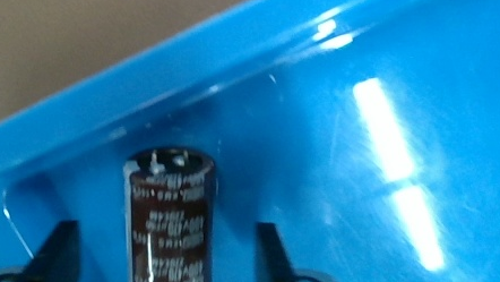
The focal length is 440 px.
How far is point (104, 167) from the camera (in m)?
0.162
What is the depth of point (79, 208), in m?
0.168
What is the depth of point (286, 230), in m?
0.160
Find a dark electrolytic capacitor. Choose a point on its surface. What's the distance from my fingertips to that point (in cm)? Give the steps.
Where the fingertips would meet: at (166, 258), depth ≈ 16.4 cm
Dark electrolytic capacitor: at (169, 180), depth ≈ 12.6 cm
Forward = object depth − fingertip depth = 12.6 − 16.4 = -3.8 cm
Right of the fingertips ≈ 0.3 cm
Down from the fingertips ≈ -3.7 cm
Total distance = √(forward² + right² + down²) = √((-3.8)² + 0.3² + (-3.7)²) = 5.3 cm
